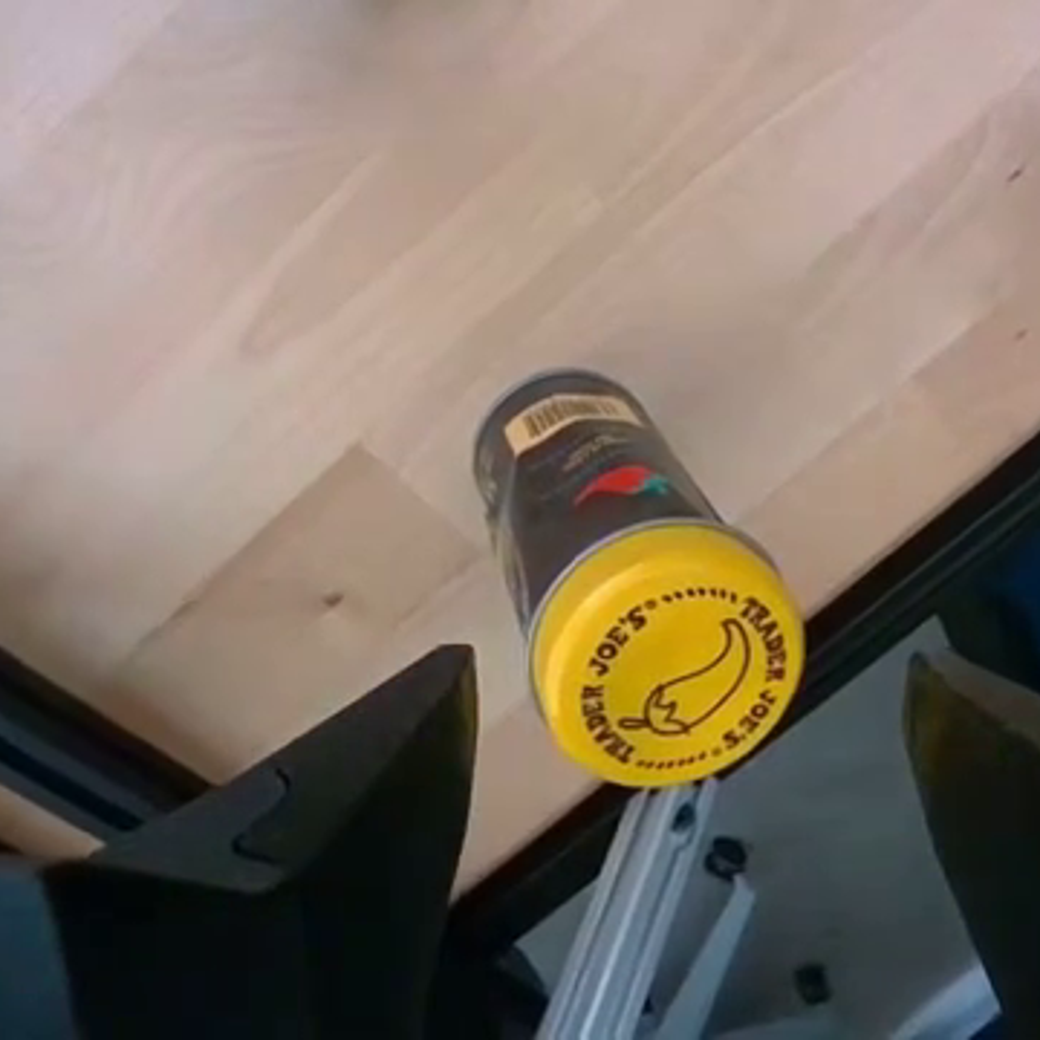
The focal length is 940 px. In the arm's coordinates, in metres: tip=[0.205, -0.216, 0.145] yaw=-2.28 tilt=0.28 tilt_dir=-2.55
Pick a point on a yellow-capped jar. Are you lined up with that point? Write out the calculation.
Yellow-capped jar: pixel (622, 582)
Where the gripper would land: (464, 365)
Error right in the picture ≈ 0.008 m
Error up in the picture ≈ -0.009 m
Picture right, in the arm's axes = (cos(yaw), sin(yaw)) = (cos(-2.28), sin(-2.28)) = (-0.651, -0.759)
Picture up, in the arm's axes = (-sin(yaw), cos(yaw)) = (0.759, -0.651)
Move = error right × picture right + error up × picture up = 0.008 × (-0.651, -0.759) + (-0.009) × (0.759, -0.651) = (-0.012, 0.000) m
Target = tip + move = (0.205, -0.216) + (-0.012, 0.000) = (0.193, -0.216) m
Distance to move = √((-0.012)² + 0.000²) = 0.012 m
Lined up (within 0.02 m)? 0.012 < 0.02, so yes
